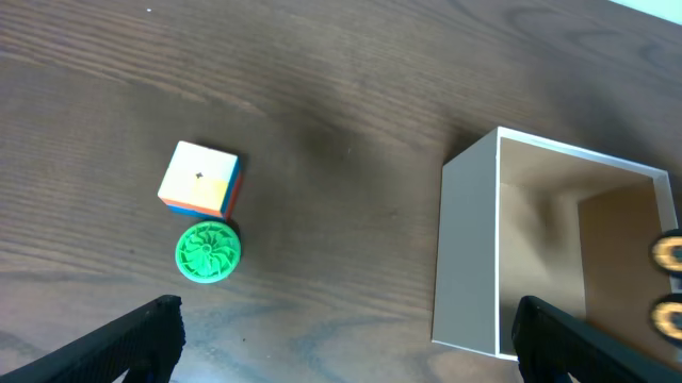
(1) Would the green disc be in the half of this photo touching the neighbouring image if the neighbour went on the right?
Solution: No.
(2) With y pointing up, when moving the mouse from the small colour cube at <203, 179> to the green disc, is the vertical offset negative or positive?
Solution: Negative.
